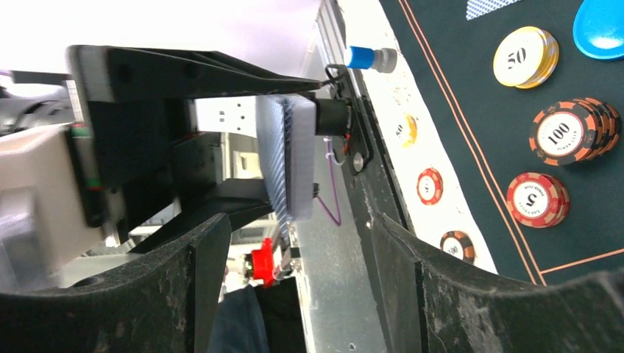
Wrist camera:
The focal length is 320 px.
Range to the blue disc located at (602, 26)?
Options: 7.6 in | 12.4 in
7.6 in
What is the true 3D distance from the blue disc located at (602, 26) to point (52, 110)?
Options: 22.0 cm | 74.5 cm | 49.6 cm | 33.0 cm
33.0 cm
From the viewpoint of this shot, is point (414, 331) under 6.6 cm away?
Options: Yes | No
No
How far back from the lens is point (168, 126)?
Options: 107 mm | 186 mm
186 mm
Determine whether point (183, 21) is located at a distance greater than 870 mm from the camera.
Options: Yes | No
No
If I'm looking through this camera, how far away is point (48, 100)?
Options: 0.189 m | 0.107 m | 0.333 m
0.189 m
